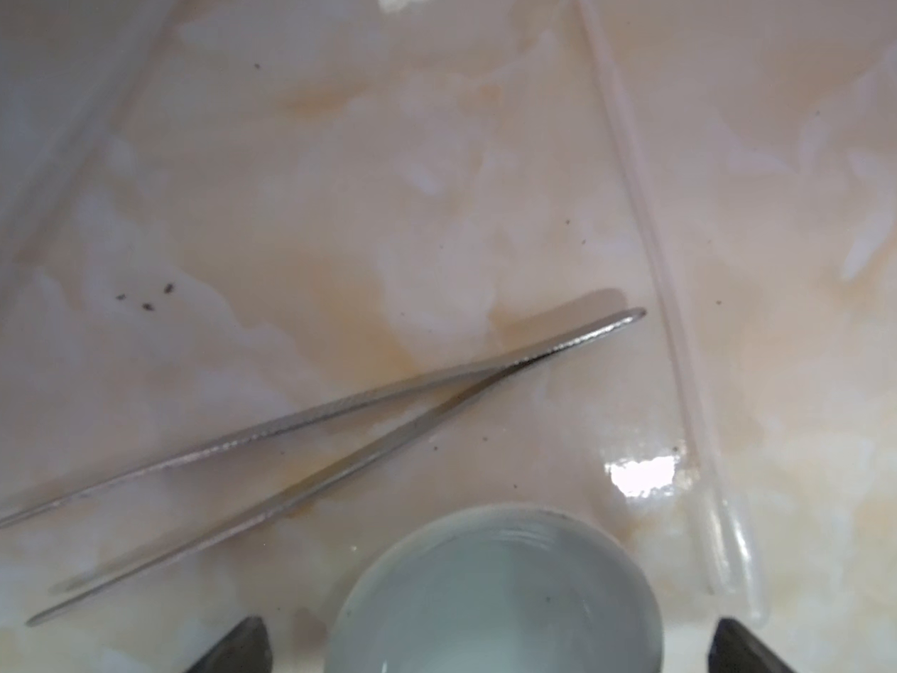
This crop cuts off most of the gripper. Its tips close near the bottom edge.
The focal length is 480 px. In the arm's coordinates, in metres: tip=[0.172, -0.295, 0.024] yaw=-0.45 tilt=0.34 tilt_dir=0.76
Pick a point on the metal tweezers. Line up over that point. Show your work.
Metal tweezers: at (488, 372)
Spot straight below the gripper: (469, 590)
Gap right in the image ≈ 0.004 m
Gap up in the image ≈ 0.050 m
Image right, in the arm's axes = (cos(yaw), sin(yaw)) = (cos(-0.45), sin(-0.45)) = (0.900, -0.435)
Image up, in the arm's axes = (-sin(yaw), cos(yaw)) = (0.435, 0.900)
Move = gap right × image right + gap up × image up = 0.004 × (0.900, -0.435) + 0.050 × (0.435, 0.900) = (0.025, 0.043) m
Goal = tip + move = (0.172, -0.295) + (0.025, 0.043) = (0.197, -0.252) m
Length of the move = √(0.025² + 0.043²) = 0.050 m
Lined up already (within 0.02 m)? 0.050 ≥ 0.02, so no
